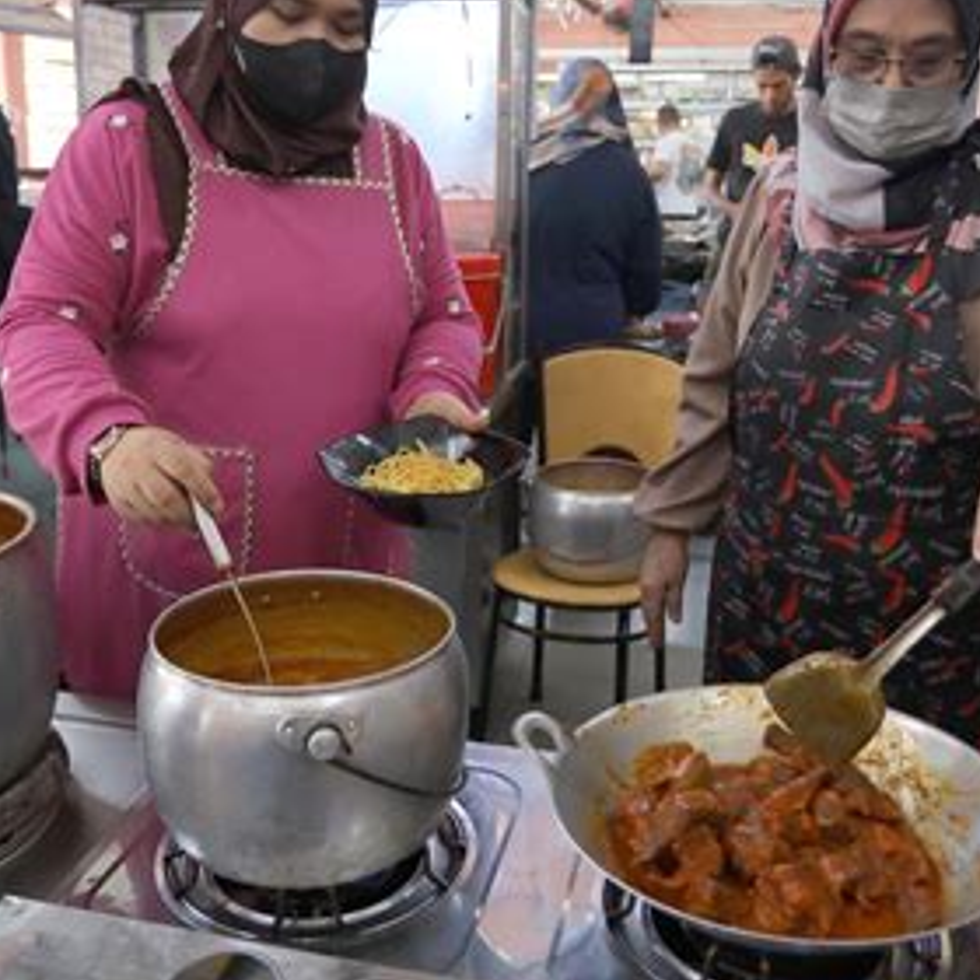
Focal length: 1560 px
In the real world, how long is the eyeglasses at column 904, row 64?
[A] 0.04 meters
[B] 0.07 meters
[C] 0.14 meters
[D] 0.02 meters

C

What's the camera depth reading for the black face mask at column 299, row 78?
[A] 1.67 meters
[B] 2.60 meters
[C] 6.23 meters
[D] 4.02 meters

A

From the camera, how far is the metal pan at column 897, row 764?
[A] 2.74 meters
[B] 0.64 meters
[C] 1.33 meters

C

